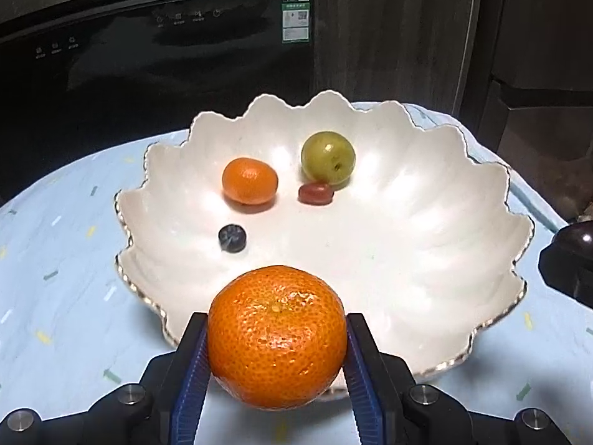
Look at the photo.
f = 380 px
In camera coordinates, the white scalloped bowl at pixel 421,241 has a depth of 0.29 metres.
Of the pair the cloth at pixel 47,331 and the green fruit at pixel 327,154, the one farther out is the green fruit.
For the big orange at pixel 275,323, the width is 0.04 metres.
